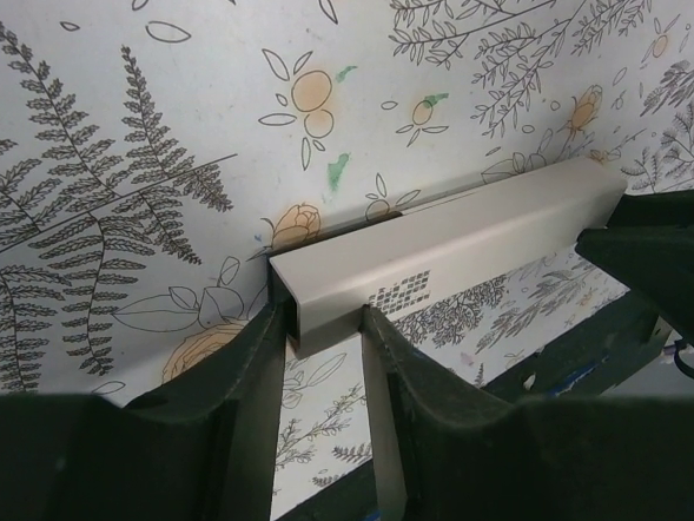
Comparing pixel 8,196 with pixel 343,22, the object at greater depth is pixel 343,22.
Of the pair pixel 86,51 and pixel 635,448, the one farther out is pixel 86,51.
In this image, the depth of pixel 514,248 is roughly 17.6 cm.
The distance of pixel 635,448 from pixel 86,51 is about 11.7 cm.
